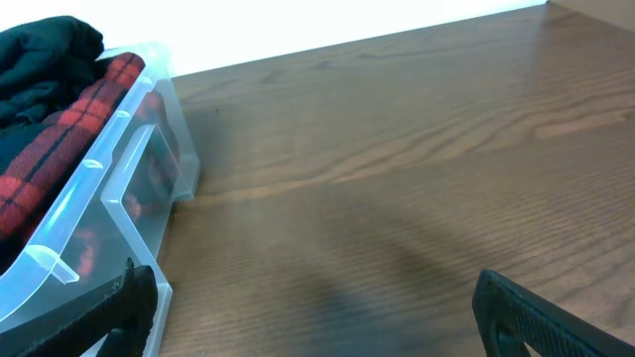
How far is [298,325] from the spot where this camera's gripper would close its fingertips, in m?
0.157

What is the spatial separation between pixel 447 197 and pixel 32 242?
296 mm

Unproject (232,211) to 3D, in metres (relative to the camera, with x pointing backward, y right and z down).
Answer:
(-0.324, -0.083, 0.035)

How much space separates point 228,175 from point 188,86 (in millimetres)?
262

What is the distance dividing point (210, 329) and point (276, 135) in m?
0.239

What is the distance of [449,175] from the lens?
1.044ft

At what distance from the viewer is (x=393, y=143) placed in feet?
1.198

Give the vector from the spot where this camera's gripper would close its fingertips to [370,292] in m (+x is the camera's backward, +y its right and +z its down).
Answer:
(-0.150, 0.043, 0.053)

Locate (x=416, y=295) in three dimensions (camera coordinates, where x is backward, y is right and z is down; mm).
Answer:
(-238, 75, 87)

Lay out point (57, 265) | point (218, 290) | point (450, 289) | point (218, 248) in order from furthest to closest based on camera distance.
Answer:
1. point (218, 248)
2. point (218, 290)
3. point (450, 289)
4. point (57, 265)

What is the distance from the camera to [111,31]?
0.514 metres

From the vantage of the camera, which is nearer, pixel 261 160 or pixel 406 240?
pixel 406 240

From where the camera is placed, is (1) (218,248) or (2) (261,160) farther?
(2) (261,160)

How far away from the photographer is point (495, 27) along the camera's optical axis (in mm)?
547

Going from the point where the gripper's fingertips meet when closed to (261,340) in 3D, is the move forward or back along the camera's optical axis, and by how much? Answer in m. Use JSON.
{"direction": "forward", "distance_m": 0.135}

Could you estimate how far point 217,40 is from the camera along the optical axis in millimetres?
551

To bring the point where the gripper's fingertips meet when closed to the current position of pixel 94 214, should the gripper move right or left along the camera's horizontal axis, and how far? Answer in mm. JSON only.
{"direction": "left", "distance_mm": 132}

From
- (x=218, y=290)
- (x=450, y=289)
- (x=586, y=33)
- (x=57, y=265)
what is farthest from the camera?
(x=586, y=33)

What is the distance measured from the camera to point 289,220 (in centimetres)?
30.6

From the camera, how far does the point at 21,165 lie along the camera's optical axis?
189 mm

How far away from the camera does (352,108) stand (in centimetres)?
42.7

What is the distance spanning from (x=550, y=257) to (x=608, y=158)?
14.3 centimetres

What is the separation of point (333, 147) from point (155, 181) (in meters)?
0.191

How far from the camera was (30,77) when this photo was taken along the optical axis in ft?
0.793

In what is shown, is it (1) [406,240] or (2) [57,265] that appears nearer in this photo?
(2) [57,265]

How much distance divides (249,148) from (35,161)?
0.224 m

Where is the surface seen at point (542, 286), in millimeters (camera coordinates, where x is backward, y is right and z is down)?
(-229, 164, 78)
